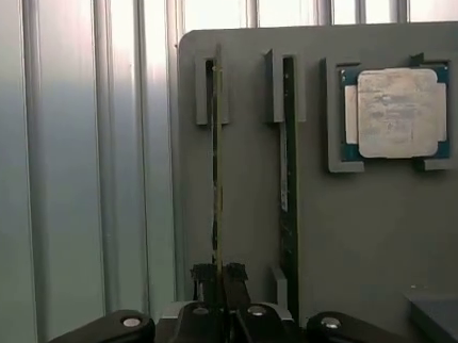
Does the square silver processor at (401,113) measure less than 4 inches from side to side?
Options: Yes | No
Yes
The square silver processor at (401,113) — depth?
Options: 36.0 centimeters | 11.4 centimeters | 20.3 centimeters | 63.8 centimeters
20.3 centimeters
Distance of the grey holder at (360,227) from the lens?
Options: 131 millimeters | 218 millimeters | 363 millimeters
218 millimeters
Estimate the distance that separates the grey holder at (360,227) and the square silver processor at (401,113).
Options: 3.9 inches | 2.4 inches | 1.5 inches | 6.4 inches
2.4 inches
